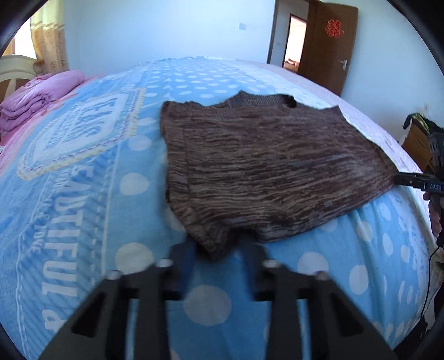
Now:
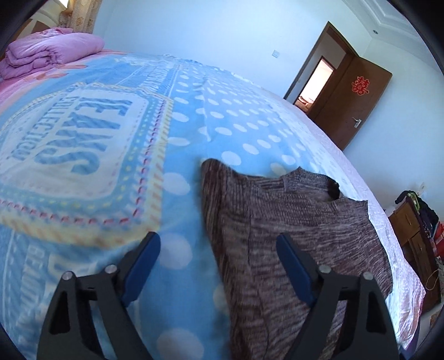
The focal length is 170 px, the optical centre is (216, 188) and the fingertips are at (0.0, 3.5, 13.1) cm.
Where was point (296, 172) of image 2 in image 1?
[239, 95]
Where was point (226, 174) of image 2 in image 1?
[173, 104]
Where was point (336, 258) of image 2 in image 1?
[284, 134]
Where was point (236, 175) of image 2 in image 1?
[181, 103]
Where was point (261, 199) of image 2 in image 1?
[200, 109]
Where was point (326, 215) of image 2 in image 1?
[271, 111]
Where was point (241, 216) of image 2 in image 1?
[180, 117]
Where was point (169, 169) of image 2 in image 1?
[143, 117]
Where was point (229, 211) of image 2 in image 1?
[171, 115]
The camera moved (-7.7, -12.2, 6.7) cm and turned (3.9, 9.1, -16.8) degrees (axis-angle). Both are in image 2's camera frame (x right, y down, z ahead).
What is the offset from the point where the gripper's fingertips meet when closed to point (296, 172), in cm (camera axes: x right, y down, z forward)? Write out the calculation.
Same point in image 1: (239, 95)
Lens distortion: noticeable, but triangulation still works here
Without the rotation = (239, 95) rotated by (-3.9, -9.1, 16.8) degrees = (235, 117)
Shift in x = 235 - 296 = -61 px
Pixels from centre = 235 - 216 = 19 px
Depth = (focal length · move right - pixels from centre · move ahead) / shift = (170 · (-7.7) - 19 · 6.7) / (-61) = (-1309 - 127.3) / (-61) = -1436.3 / (-61) = 23.5 cm
Right of the camera ≈ 11.9 cm
Down from the camera ≈ -2.5 cm
Offset = (right, down, depth) - fingertips = (11.9, -2.5, 23.5) - (0.0, 3.5, 13.1) = (11.9, -6.0, 10.4) cm
Between the fingers? no
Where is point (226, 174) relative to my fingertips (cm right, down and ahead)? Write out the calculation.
Same point in image 1: (173, 104)
Lens distortion: too large to triangulate
Depth by eye ≈ 17.3 cm
Right of the camera = (x - centre x) · depth / focal length = (226 - 216) · 17.3 / 170 = 1.0 cm
Down from the camera = (y - centre y) · depth / focal length = (174 - 188) · 17.3 / 170 = -1.4 cm
Offset = (right, down, depth) - fingertips = (1.0, -1.4, 17.3) - (0.0, 3.5, 13.1) = (1.0, -4.9, 4.2) cm
Between the fingers? no
